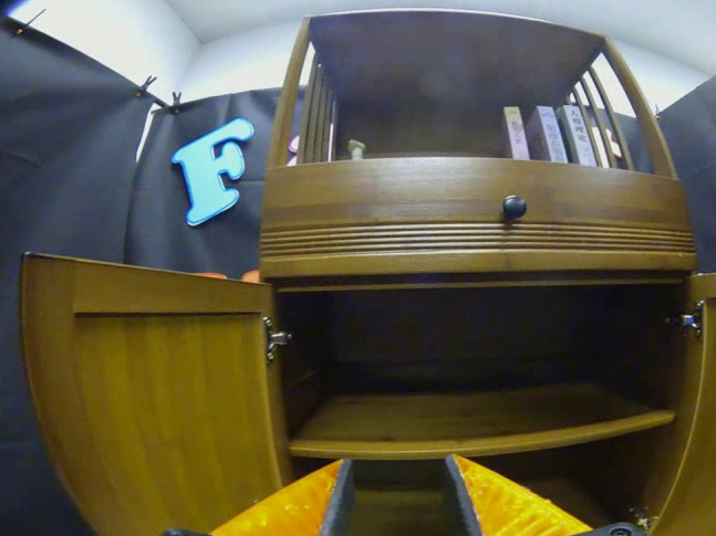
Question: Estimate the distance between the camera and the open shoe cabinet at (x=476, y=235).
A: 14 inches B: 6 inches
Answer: A

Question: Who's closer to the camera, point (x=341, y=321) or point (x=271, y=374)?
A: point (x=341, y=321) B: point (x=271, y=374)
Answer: B

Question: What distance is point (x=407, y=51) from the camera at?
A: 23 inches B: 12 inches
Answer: A

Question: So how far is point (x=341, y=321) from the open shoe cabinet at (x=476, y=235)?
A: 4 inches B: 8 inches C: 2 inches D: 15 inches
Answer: D

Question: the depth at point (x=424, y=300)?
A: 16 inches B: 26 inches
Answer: B

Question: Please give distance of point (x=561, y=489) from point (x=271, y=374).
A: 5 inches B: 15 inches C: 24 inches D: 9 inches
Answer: C

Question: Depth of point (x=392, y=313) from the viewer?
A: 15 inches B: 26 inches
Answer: B

